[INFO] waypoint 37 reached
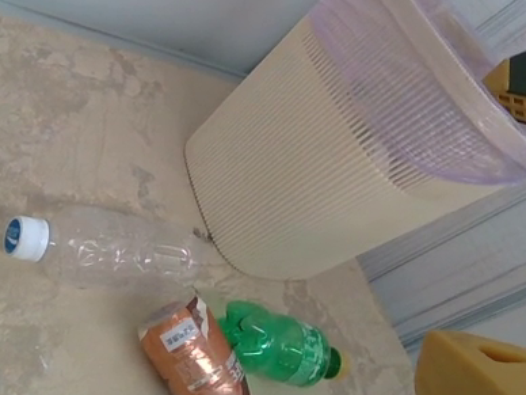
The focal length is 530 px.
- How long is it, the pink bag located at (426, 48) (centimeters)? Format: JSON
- {"result_cm": 36.3}
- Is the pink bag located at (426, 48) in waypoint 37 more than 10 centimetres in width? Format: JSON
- {"result": true}
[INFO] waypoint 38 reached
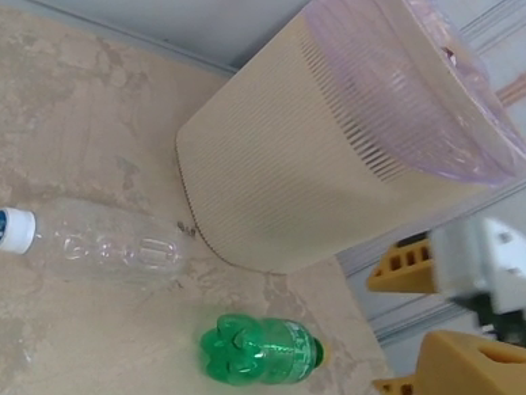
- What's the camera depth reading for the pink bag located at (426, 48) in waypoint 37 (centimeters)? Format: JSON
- {"result_cm": 40.3}
